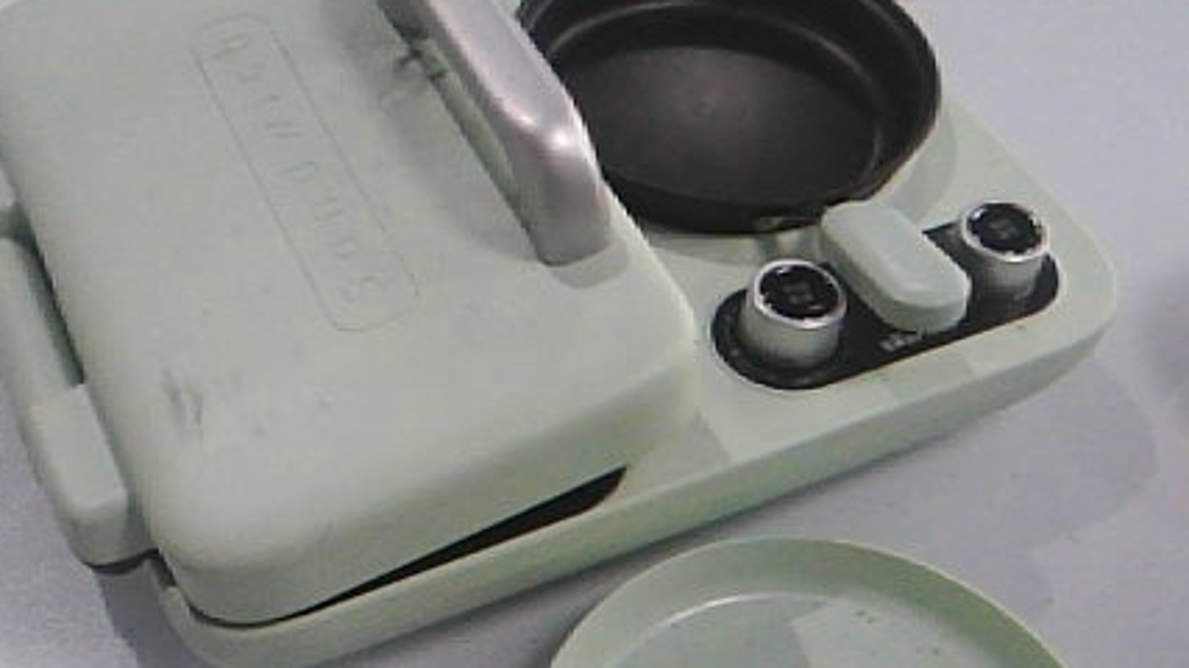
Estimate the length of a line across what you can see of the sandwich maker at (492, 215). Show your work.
True size ~ 35.8 cm
Opposite edges: (9, 390), (931, 58)
Size in pixels = sqrt((931 - 9)**2 + (390 - 58)**2) = 980 px
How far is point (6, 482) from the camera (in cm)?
48.3
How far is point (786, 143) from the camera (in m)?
0.533
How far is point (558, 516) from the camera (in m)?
0.417
